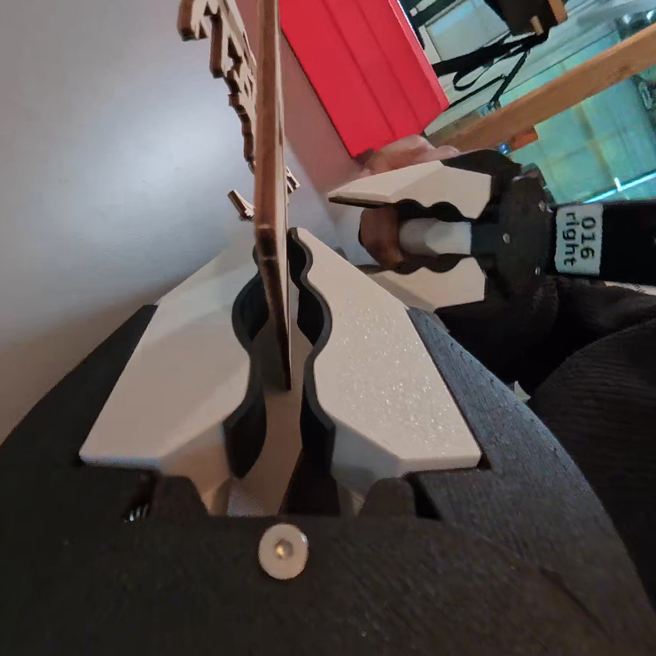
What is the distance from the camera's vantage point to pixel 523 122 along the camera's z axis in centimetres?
256.7

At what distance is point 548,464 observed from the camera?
7.1 cm

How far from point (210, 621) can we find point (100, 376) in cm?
4.6

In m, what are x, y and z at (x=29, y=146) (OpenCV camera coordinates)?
(-0.102, -0.062, 0.126)

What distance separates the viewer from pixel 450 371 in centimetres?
8.4

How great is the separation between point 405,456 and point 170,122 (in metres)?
0.20

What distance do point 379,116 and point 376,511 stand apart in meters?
0.42

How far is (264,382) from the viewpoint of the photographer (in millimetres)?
199

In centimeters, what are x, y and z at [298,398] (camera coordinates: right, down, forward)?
(-1.6, 3.3, 21.7)

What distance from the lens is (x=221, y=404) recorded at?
7.4cm

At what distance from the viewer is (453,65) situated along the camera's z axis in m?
1.98

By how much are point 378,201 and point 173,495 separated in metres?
0.15

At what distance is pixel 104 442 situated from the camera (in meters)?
0.07

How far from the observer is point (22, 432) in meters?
0.07

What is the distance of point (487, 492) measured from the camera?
67 mm

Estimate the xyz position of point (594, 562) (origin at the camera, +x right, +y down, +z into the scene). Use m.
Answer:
(0.033, 0.029, 0.061)
